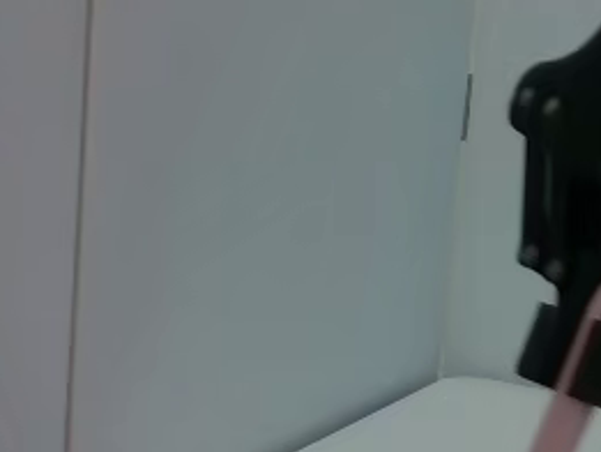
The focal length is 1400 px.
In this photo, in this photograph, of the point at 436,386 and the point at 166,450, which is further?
the point at 436,386

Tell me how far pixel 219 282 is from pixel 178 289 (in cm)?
3.5

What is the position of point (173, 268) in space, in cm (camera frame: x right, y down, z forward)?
(-5.7, 1.9, 64.1)

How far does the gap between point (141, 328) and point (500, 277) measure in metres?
0.36

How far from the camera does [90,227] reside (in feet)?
1.91

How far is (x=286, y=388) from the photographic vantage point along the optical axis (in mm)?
753

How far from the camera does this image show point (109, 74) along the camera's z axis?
578 millimetres

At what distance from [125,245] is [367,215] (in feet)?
0.76

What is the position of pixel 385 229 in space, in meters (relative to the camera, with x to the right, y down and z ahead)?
(0.050, 0.002, 0.833)

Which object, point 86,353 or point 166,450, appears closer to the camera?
point 86,353

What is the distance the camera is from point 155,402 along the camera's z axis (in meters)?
0.64

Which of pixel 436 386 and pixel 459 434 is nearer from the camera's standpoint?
pixel 459 434

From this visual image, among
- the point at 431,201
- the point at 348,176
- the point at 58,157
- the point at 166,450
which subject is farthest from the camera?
the point at 431,201

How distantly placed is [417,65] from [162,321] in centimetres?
27.8

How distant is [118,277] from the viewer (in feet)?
1.98

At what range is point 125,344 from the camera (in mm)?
618

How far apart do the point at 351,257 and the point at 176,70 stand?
0.21 m

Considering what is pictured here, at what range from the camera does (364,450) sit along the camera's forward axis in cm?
77.3

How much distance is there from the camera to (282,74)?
69.6cm

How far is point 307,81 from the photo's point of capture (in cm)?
72.0

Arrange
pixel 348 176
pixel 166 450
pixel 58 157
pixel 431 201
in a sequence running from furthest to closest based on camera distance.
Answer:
pixel 431 201
pixel 348 176
pixel 166 450
pixel 58 157

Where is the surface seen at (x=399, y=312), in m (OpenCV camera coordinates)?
(0.062, 0.054, 0.874)

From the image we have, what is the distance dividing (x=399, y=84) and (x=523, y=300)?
19.2 cm
